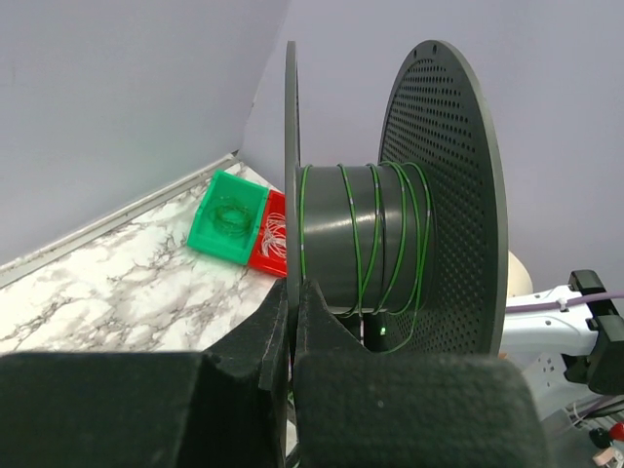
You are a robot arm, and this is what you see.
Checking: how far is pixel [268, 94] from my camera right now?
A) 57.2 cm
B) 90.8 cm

B

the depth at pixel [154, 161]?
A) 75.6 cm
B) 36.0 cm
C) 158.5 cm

A

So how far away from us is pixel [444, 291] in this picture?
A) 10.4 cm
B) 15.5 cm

B

